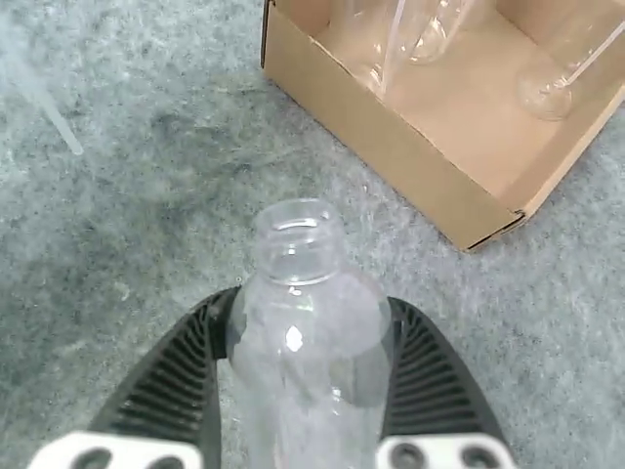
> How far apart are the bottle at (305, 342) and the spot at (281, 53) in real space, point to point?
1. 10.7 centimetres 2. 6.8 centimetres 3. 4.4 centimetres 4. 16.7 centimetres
4
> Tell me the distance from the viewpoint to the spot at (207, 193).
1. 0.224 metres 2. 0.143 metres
1
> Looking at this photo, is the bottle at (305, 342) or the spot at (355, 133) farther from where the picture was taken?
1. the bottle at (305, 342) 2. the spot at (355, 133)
2
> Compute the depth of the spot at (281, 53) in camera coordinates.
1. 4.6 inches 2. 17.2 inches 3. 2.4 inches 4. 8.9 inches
4
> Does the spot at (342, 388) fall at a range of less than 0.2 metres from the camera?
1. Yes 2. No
1
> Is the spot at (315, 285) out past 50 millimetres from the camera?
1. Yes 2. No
1
